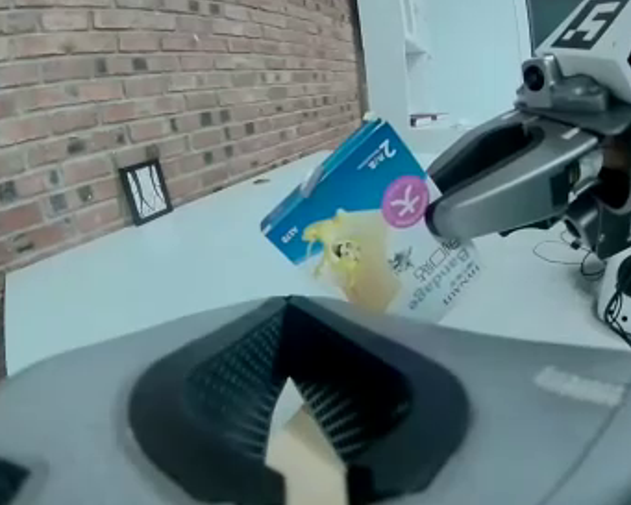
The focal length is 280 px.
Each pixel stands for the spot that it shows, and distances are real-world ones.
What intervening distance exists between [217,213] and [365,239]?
1.965ft

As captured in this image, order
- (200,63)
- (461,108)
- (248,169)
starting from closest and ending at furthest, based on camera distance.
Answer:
(200,63), (248,169), (461,108)

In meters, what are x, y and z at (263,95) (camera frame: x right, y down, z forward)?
(-0.182, -0.562, 0.887)

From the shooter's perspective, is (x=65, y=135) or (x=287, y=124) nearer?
(x=65, y=135)

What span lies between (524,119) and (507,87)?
2614 millimetres

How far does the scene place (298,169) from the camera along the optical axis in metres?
1.002

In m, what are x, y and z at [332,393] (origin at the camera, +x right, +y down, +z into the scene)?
(0.006, 0.049, 0.099)

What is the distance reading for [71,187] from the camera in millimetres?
486

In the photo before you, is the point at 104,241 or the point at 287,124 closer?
the point at 104,241

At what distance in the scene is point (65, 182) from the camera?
18.57 inches

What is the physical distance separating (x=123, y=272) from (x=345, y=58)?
1.478m

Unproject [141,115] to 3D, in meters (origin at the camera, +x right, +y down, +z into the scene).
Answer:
(-0.442, -0.324, 0.564)

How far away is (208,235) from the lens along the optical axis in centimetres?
57.8

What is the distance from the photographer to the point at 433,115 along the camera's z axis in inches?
66.00

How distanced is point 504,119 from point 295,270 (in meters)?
0.353

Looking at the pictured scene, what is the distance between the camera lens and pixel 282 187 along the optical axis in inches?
32.48

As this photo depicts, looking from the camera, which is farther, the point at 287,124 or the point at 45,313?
the point at 287,124

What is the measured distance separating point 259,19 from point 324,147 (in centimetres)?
67.4

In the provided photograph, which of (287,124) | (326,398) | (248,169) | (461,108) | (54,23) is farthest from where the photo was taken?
(461,108)

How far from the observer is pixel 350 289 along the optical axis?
164 mm

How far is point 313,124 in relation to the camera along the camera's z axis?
1188mm

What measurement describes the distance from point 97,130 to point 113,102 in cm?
8.1

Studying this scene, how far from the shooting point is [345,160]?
13.5 centimetres
